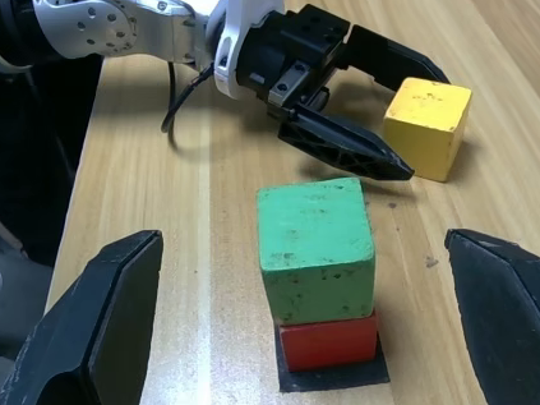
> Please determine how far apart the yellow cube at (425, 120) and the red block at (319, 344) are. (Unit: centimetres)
roughly 13.7 centimetres
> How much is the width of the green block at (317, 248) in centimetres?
Best guess: 3.8 centimetres.
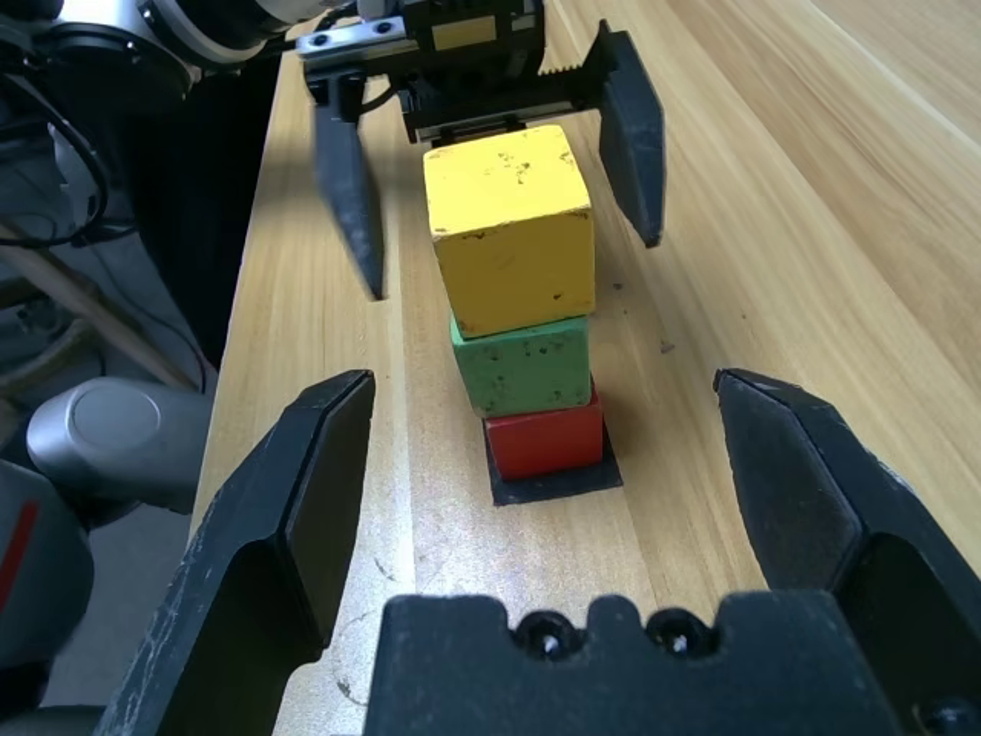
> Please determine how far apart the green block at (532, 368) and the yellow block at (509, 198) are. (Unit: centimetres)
roughly 5.5 centimetres
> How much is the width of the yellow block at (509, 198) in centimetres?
Best guess: 3.8 centimetres.
